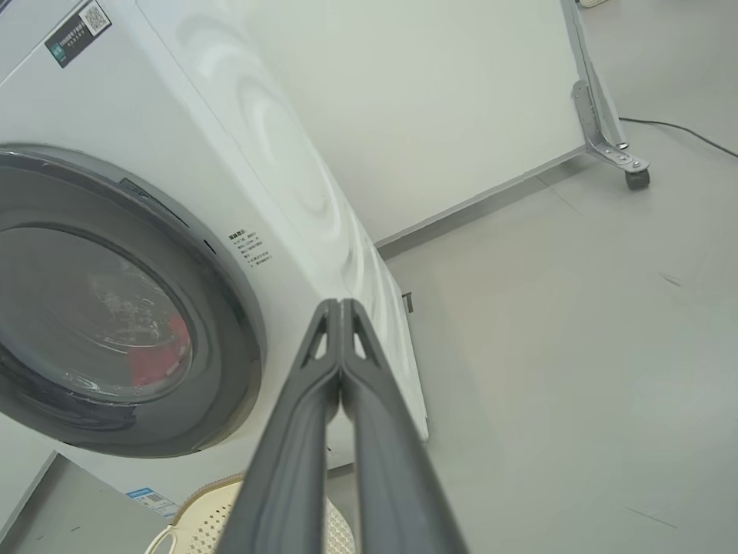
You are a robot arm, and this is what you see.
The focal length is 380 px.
What distance separates the point at 280,302 from the camera?
A) 44 cm B) 21 cm
A
Measure the straight-line distance from the point at 257,112 to the point at 703,210.
A) 53 cm B) 79 cm
B
Depth order question: does the point at 523,90 come after the point at 473,513 going away from the camera?
A) Yes B) No
A
